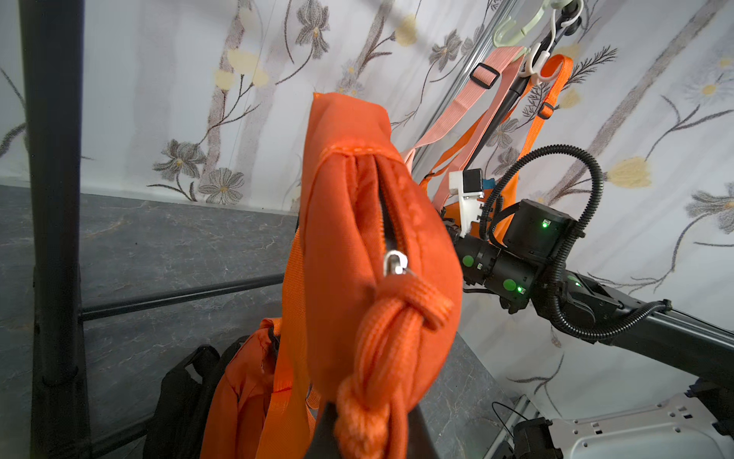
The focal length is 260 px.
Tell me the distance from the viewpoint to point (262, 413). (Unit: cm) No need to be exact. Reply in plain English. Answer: The range from the camera to point (262, 413) is 27cm.
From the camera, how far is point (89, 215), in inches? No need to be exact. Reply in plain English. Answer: In camera coordinates, point (89, 215) has a depth of 18in.
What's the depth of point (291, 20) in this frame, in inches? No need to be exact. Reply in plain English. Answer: In this image, the depth of point (291, 20) is roughly 21in.
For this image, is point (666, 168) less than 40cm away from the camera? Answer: No.
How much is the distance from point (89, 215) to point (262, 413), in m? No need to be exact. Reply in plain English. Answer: The real-world distance between point (89, 215) and point (262, 413) is approximately 0.45m.
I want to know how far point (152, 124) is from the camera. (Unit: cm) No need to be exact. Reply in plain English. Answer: From the lens, point (152, 124) is about 51cm away.
